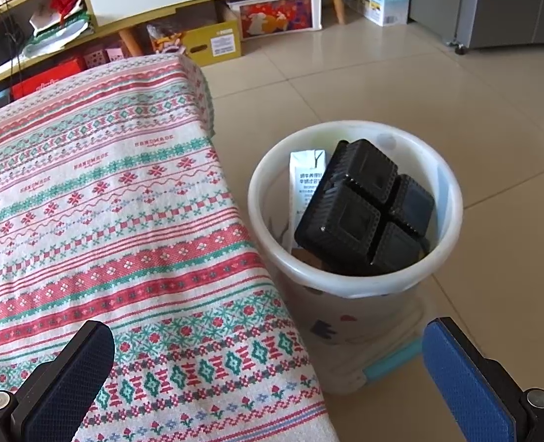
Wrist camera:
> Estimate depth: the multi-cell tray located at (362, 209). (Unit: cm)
29.8 centimeters
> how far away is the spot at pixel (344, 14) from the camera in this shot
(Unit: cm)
124.0 centimeters
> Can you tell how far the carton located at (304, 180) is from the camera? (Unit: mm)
341 millimeters
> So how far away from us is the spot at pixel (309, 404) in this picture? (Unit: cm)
19.8 centimeters
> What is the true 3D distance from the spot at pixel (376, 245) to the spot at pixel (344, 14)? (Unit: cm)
126.0 centimeters
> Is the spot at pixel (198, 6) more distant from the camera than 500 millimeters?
Yep
